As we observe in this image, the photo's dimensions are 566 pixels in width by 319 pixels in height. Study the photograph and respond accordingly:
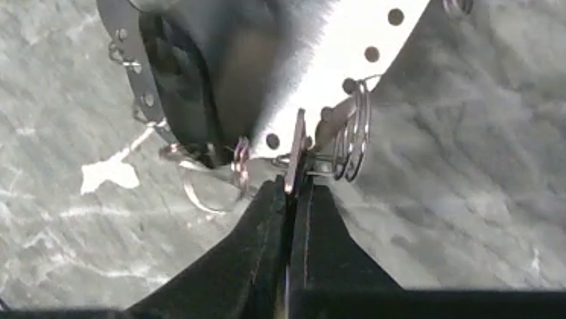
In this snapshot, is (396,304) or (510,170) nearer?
(396,304)

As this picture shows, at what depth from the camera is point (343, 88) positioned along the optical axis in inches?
6.23

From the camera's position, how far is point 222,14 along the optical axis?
0.17 meters

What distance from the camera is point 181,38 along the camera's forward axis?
173 millimetres

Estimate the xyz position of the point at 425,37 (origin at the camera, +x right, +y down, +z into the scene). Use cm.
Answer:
(3.6, -3.1, 16.2)

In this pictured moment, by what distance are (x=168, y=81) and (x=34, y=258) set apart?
15.8cm

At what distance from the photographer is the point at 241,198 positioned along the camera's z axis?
21.8cm

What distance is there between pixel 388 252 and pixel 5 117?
0.16m

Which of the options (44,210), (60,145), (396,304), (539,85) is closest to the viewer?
(396,304)

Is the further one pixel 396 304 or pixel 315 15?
pixel 315 15

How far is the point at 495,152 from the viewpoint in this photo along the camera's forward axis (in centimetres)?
16.6

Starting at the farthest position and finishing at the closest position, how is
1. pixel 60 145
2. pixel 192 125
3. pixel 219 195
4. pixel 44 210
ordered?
pixel 44 210
pixel 60 145
pixel 219 195
pixel 192 125

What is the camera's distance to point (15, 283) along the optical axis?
0.31 m

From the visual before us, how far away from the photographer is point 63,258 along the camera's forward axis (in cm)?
28.7

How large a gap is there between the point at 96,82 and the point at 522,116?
0.14 m

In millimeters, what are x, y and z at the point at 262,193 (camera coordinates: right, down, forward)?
(-4, 7, 135)

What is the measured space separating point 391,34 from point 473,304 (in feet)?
0.40

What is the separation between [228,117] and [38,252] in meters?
0.16

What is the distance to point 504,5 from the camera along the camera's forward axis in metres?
0.15

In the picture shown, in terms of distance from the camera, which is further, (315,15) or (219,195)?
(219,195)

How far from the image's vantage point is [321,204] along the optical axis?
4.90 inches

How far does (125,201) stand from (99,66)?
53 millimetres

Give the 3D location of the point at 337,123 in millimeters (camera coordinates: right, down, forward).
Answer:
(13, -9, 161)
